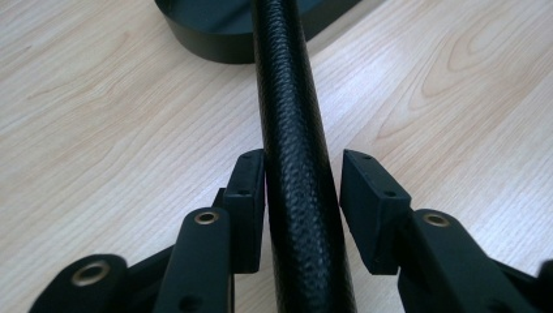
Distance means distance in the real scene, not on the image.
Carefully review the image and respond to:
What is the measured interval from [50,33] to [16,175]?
0.144m

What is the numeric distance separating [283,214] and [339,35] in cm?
18.4

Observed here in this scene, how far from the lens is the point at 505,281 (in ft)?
0.170

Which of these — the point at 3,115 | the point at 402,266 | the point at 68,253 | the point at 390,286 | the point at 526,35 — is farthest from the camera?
the point at 3,115

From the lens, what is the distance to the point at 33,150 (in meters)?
0.216

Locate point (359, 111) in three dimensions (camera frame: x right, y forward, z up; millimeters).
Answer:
(57, 196, 31)

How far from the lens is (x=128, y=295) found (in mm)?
60

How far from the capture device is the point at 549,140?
173 millimetres

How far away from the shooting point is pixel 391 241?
0.252ft

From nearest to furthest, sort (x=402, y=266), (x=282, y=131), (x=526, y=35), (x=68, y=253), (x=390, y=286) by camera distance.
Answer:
1. (x=402, y=266)
2. (x=282, y=131)
3. (x=390, y=286)
4. (x=68, y=253)
5. (x=526, y=35)

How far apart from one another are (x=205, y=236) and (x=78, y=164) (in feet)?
0.628

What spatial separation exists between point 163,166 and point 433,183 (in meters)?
0.177

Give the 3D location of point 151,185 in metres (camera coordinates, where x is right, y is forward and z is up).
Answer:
(-0.085, 0.193, -0.020)

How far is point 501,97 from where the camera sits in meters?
0.187

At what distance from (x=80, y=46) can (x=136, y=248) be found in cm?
19.7

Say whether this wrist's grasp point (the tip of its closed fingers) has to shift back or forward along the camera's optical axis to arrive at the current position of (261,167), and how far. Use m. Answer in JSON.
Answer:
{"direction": "back", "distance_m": 0.018}

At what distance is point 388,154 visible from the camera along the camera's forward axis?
0.182 m

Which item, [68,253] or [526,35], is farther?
[526,35]

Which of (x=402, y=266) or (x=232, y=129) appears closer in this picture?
(x=402, y=266)

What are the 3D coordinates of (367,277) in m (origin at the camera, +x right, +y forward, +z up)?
(0.050, 0.157, -0.067)

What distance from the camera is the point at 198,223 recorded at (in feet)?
0.227

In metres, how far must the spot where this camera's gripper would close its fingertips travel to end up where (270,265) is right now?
0.078

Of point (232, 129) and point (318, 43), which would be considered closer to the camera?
point (232, 129)

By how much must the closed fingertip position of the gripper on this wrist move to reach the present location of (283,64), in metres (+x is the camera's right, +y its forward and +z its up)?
(-0.006, 0.017, 0.050)

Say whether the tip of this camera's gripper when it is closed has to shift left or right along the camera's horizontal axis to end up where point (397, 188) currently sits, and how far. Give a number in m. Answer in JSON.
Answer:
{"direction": "right", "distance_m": 0.023}

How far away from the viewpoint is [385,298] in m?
0.152

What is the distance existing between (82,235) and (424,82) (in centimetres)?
25.4
